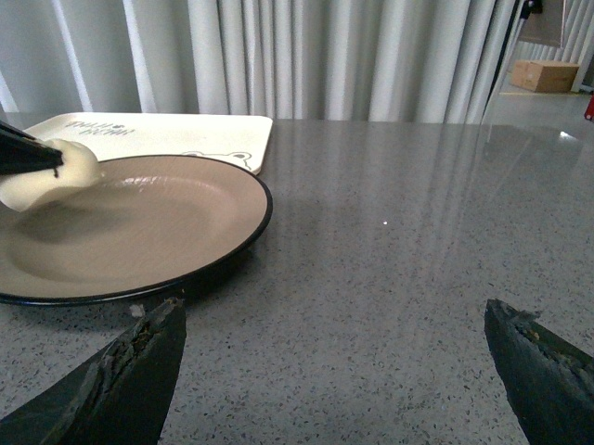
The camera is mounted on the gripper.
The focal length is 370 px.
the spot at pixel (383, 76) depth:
68.6 centimetres
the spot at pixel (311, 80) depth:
69.6 centimetres
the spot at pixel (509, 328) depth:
9.0 centimetres
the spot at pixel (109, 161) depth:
36.6 centimetres
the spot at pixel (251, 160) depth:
50.2 centimetres
